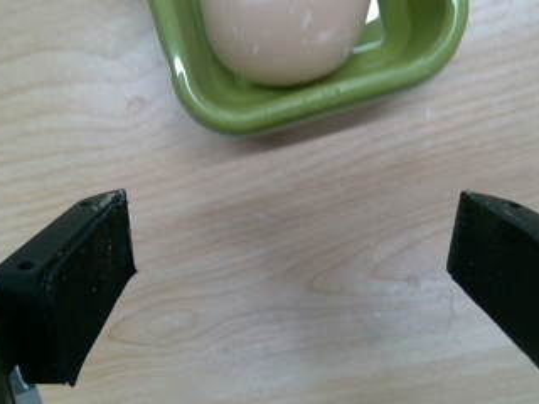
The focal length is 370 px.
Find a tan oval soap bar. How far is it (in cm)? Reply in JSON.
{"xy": [283, 41], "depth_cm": 11.3}
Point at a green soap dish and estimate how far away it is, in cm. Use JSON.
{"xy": [300, 103], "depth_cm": 11.5}
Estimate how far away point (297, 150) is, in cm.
15.3
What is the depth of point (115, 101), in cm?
15.5
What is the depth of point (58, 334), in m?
0.065
